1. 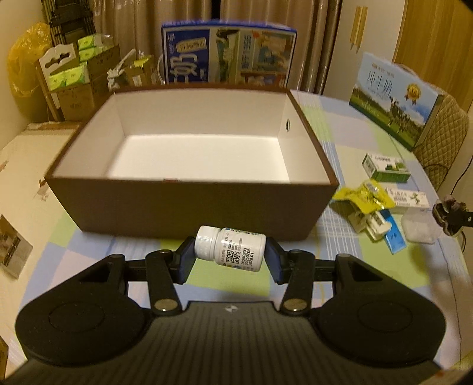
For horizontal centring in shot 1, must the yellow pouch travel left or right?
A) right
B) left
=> B)
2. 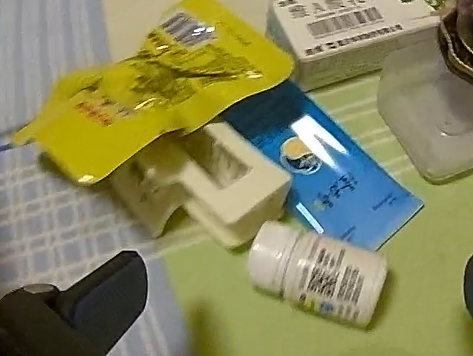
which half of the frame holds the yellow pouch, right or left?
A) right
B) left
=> B)
